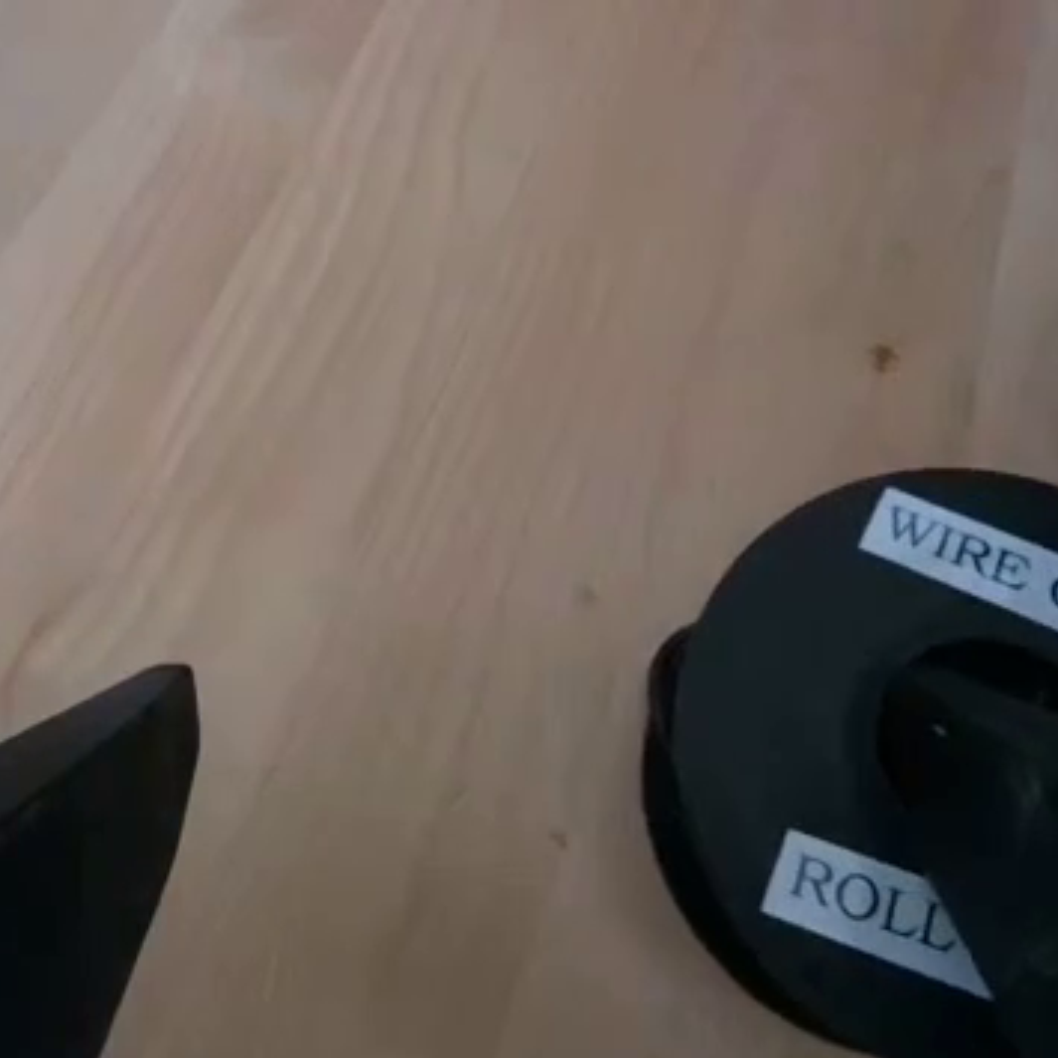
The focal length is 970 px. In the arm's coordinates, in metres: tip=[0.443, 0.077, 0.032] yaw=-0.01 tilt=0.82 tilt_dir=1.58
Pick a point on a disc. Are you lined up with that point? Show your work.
Disc: pixel (782, 707)
Spot straight below the gripper: (532, 771)
Error right in the image ≈ 0.025 m
Error up in the image ≈ -0.002 m
Image right, in the arm's axes = (cos(yaw), sin(yaw)) = (cos(-0.01), sin(-0.01)) = (1.000, -0.010)
Image up, in the arm's axes = (-sin(yaw), cos(yaw)) = (0.010, 1.000)
Move = error right * image right + error up * image up = 0.025 * (1.000, -0.010) + (-0.002) * (0.010, 1.000) = (0.025, -0.002) m
Target = tip + move = (0.443, 0.077) + (0.025, -0.002) = (0.468, 0.075) m
Distance to move = sqrt(0.025^2 + (-0.002)^2) = 0.025 m
Lined up (within 0.02 m)? 0.025 >= 0.02, so no
